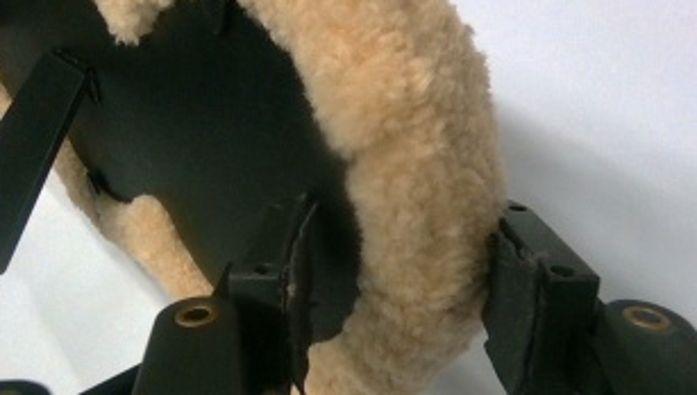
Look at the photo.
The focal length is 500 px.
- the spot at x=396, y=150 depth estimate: 0.08 meters
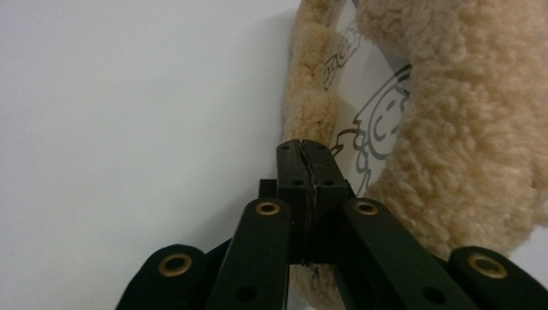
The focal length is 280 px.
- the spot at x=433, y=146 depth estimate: 0.08 meters
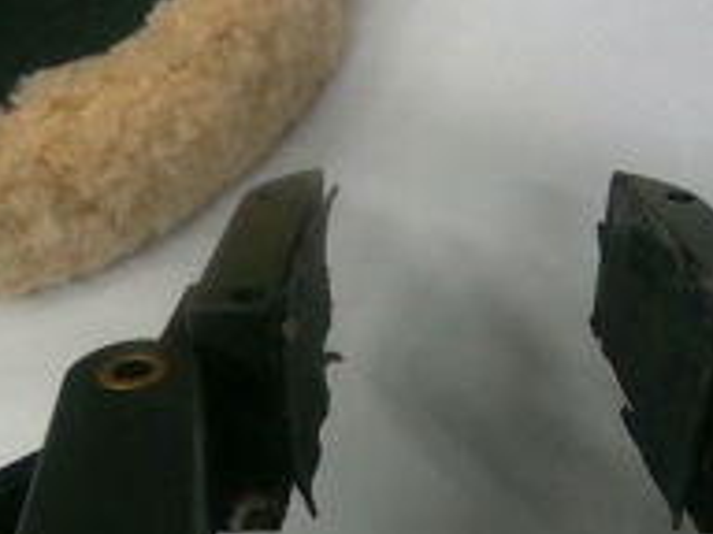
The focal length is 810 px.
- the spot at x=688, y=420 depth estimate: 0.08 meters
